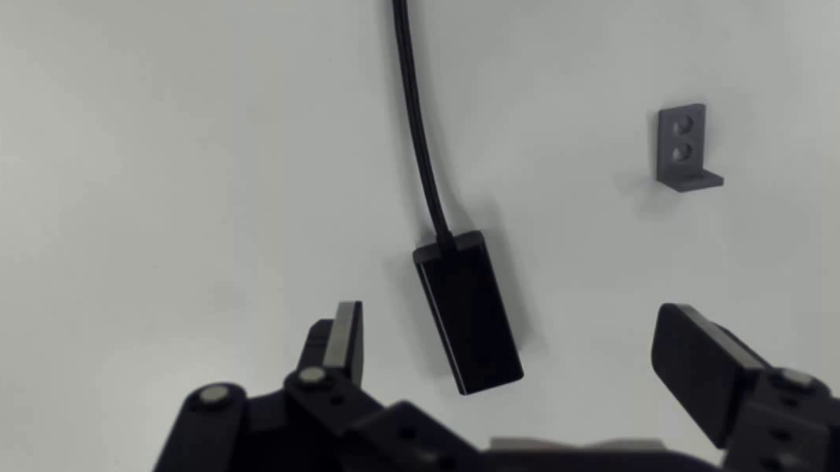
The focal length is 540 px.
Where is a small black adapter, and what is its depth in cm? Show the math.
Location: (452, 262)
Edge pixels: (437, 323), (502, 303)
Apparent size = √((502 - 437)² + (323 - 303)²) = 68 px
True size ≈ 2.6 cm
Distance = focal length · true size / apparent size = 540 · 2.6 / 68 = 20.6 cm
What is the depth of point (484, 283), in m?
0.20
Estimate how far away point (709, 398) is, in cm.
13.1
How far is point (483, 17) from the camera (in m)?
0.18
